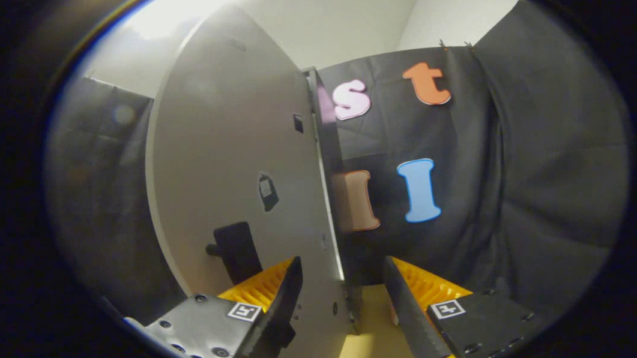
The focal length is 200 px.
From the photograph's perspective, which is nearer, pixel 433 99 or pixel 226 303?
pixel 226 303

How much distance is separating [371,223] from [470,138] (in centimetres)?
60.1

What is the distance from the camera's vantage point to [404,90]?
0.727 m

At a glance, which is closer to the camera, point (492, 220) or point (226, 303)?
point (226, 303)

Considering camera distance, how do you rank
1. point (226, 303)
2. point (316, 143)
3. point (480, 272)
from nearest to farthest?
point (226, 303), point (316, 143), point (480, 272)

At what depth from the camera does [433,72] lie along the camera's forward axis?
2.168 ft

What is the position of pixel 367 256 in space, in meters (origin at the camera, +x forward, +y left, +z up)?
(0.822, -0.217, -0.415)

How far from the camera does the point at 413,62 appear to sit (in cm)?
69.7

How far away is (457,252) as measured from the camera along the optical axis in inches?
25.49

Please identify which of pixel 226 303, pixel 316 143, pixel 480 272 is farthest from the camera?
pixel 480 272

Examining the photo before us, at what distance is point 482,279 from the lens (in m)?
0.575

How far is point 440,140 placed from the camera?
677mm

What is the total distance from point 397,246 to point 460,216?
31.5 centimetres

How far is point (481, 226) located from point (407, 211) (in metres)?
0.357

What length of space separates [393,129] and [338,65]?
50.7 centimetres

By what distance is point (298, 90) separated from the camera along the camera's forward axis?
38.5cm

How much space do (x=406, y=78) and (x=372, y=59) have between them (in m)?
0.224

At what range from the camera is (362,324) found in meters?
0.517

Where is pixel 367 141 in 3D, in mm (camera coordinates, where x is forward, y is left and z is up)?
(806, -206, 186)

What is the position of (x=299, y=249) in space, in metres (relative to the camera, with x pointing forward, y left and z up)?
(0.287, 0.032, -0.124)

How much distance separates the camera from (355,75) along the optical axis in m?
0.822

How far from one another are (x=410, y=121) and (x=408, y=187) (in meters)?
0.324

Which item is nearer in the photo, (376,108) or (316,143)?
(316,143)
